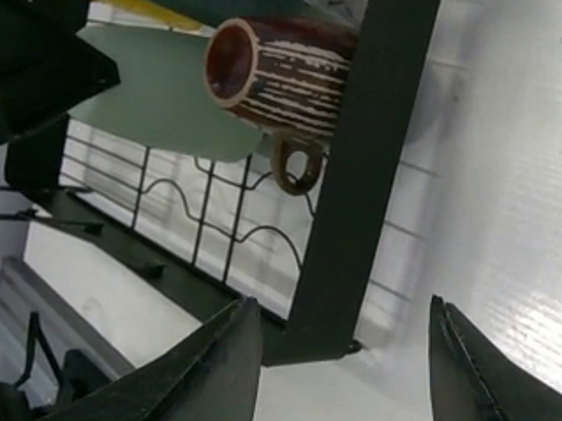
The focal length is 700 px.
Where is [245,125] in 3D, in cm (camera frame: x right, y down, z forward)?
(-2.1, -5.2, 43.4)

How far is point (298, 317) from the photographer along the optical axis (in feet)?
1.134

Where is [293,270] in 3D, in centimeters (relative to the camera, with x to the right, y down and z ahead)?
(0.9, 3.9, 44.7)

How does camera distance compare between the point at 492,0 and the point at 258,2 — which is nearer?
the point at 492,0

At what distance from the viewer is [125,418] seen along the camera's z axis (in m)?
0.085

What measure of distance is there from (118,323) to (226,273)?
7.49 inches

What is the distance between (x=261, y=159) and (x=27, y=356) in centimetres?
41.6

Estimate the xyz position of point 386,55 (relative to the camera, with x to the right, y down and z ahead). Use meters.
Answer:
(0.051, -0.075, 0.334)

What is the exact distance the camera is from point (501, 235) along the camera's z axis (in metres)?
0.339

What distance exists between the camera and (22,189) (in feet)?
2.073

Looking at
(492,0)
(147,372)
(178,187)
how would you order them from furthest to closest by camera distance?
(178,187) > (492,0) > (147,372)

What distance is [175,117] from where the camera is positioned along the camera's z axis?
0.409 m

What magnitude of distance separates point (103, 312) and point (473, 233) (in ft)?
1.321

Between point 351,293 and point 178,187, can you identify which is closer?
point 351,293

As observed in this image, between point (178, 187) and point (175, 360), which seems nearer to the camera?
point (175, 360)

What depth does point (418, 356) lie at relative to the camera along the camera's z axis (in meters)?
0.373

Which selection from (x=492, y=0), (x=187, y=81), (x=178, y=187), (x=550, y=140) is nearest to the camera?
(x=550, y=140)

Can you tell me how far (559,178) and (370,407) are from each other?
0.173 meters

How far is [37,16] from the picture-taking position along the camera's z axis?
0.315 metres

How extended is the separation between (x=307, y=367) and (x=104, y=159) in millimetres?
301

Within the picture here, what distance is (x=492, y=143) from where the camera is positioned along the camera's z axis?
34.7 centimetres

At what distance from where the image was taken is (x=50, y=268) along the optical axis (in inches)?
29.16

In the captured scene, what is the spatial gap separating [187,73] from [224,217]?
11.7 cm
